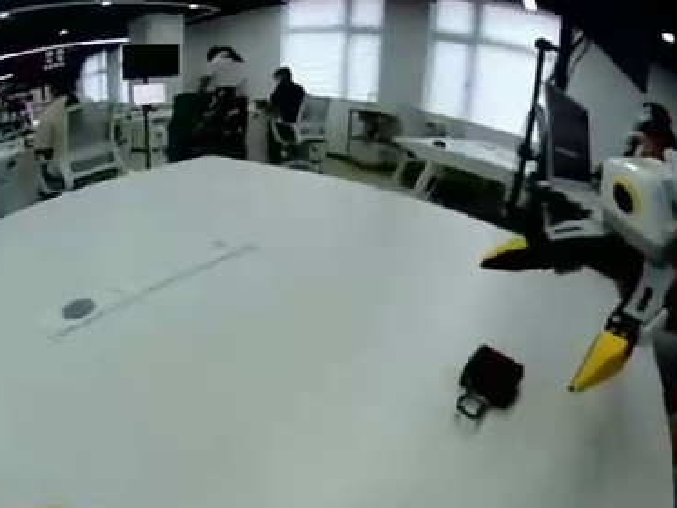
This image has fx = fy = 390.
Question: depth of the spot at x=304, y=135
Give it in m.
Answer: 4.027 m

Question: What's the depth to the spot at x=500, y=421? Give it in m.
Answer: 0.271 m

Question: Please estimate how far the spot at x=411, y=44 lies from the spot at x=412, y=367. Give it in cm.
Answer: 445.7 cm

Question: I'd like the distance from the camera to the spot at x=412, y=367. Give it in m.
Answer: 0.322 m

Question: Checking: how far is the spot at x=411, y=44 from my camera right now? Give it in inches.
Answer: 153.6 in

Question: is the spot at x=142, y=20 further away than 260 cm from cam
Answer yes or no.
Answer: Yes

